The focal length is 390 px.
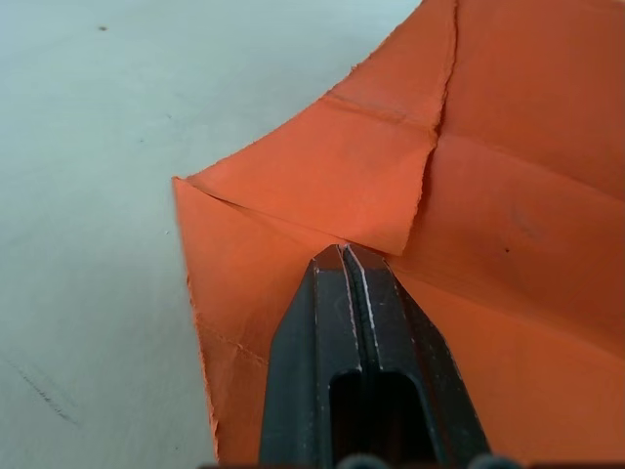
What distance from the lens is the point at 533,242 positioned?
101 mm

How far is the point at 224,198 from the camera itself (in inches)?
4.36

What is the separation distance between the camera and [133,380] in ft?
0.283

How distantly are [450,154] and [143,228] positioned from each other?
0.289 ft

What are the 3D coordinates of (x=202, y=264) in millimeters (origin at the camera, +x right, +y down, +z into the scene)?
(-29, 8, 100)

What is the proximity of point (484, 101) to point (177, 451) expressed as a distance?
11.1cm

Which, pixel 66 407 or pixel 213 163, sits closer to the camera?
pixel 66 407

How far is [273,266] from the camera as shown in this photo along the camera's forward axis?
0.098 m

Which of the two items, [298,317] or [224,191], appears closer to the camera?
[298,317]

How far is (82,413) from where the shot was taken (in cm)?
8.1

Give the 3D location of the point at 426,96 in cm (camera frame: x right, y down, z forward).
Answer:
(3.1, -3.7, 10.3)

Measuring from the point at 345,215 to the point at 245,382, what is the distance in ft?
0.166

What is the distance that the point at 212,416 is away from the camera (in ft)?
0.263

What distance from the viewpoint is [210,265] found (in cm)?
10.0

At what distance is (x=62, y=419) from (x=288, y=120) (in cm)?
10.1

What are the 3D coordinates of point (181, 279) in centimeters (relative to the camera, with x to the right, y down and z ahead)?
(-3.4, 1.2, 9.8)

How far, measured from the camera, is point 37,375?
0.087m

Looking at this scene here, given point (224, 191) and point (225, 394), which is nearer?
point (225, 394)

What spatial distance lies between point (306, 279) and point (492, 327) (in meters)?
0.054

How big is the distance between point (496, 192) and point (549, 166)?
14mm

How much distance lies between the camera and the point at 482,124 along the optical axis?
102 mm
